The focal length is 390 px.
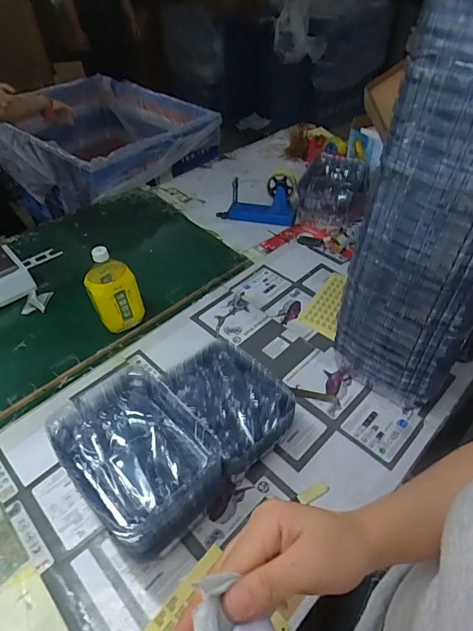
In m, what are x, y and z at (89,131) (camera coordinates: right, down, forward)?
(-0.680, -0.852, 1.811)

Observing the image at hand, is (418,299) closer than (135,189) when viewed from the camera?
Yes

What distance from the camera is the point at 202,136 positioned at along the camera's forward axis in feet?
4.683

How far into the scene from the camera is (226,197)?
1.272 metres

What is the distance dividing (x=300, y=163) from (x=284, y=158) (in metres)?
0.070

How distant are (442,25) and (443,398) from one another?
59.8 centimetres

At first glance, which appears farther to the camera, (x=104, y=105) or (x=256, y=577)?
(x=104, y=105)

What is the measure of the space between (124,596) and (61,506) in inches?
6.79

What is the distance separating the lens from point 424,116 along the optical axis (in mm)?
449

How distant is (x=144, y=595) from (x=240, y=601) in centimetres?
40.8

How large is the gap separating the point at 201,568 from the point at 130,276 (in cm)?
55.4

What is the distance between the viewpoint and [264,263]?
3.451 feet

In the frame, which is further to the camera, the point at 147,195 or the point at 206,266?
the point at 147,195

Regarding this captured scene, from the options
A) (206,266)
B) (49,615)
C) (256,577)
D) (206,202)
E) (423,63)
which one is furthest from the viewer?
(206,202)

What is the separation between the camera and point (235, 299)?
0.967 metres

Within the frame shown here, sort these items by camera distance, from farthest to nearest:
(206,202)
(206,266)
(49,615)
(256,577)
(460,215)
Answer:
(206,202) > (206,266) > (49,615) > (460,215) > (256,577)

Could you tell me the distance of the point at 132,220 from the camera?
3.994 ft

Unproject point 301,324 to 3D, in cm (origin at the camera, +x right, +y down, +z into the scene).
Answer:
(14.8, 2.0, 89.5)

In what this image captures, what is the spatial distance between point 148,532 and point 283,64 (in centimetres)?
266.8

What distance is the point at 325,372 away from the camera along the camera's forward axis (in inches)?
32.06

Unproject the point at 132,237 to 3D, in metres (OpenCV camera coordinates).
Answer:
(-0.304, -0.226, 1.144)

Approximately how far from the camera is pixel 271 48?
2324mm

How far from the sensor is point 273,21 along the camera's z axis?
2124 millimetres
